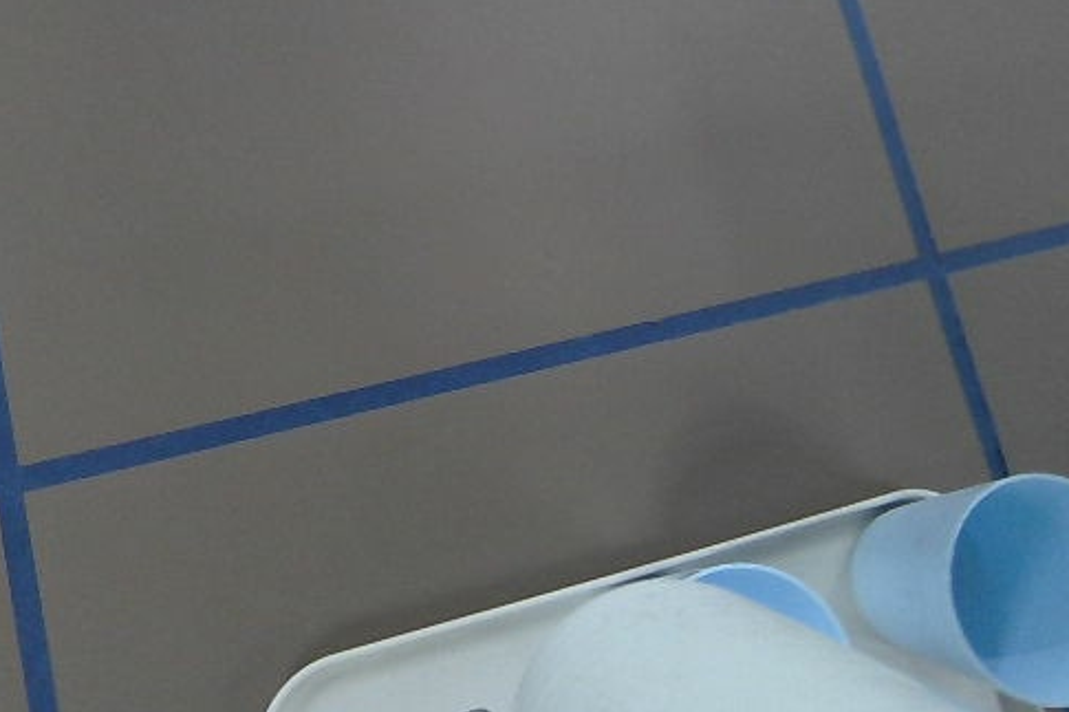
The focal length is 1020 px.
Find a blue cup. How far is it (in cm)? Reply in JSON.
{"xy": [1008, 578], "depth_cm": 40.1}
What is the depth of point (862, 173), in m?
0.465
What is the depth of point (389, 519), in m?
0.404
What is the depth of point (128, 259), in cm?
41.0
